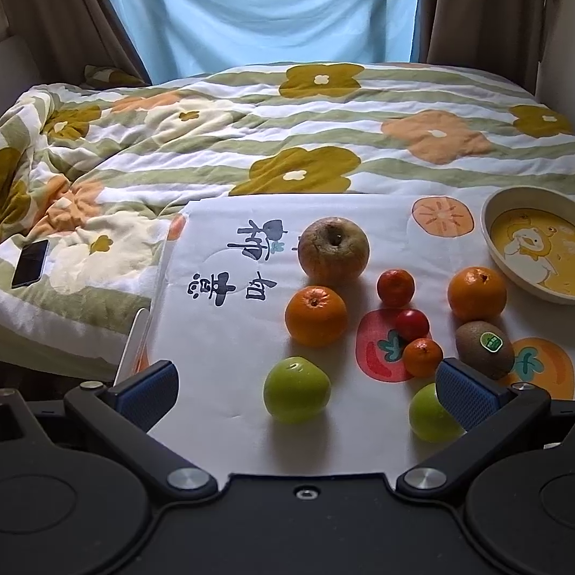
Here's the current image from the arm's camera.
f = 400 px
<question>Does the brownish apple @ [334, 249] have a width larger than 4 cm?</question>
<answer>Yes</answer>
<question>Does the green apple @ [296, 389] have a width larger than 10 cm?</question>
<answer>No</answer>
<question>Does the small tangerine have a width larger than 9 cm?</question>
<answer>No</answer>
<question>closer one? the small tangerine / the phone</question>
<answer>The small tangerine</answer>
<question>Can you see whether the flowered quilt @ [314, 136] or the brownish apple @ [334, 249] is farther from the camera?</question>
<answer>The flowered quilt</answer>
